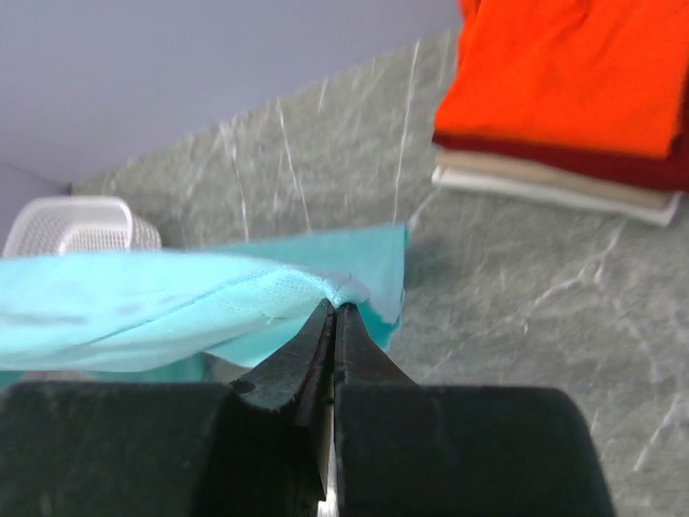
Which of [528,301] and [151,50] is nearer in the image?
[528,301]

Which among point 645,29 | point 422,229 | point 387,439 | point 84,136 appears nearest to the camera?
point 387,439

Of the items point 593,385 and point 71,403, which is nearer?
point 71,403

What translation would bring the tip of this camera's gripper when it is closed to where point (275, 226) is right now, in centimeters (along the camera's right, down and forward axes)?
(-11.1, -6.3, 48.7)

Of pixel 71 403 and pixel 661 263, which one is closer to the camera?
pixel 71 403

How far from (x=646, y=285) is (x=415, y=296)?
0.239 metres

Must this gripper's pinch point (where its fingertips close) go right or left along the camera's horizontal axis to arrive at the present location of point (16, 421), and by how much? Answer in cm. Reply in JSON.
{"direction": "left", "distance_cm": 2.0}

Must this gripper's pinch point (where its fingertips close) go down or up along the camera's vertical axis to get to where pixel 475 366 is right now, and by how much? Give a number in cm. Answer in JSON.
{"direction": "down", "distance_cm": 10.4}

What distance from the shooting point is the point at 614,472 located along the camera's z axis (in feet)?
1.286

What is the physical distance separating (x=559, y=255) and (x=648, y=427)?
181 millimetres

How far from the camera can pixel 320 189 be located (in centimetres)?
61.7

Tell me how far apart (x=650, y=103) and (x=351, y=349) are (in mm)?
387

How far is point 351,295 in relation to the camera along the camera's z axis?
154 millimetres

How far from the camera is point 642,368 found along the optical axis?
1.320 feet

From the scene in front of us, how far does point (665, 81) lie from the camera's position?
348mm

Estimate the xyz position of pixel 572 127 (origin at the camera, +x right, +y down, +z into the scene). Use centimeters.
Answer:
(19.7, -11.5, 37.7)

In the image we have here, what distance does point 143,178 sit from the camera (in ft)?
2.627

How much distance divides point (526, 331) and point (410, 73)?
1.258 ft

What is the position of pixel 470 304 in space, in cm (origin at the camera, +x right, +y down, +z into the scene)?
(13.6, 5.5, 48.6)

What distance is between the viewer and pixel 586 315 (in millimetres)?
433

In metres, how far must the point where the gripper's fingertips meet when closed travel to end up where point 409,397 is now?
0.117

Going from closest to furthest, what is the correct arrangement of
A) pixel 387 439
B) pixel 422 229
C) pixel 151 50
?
pixel 387 439, pixel 422 229, pixel 151 50

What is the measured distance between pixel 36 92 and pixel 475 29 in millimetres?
663

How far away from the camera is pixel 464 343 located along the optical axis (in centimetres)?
47.8

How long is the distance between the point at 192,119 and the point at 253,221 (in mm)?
243

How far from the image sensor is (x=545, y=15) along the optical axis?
418mm

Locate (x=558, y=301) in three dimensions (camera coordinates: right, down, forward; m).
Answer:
(0.218, 0.048, 0.448)
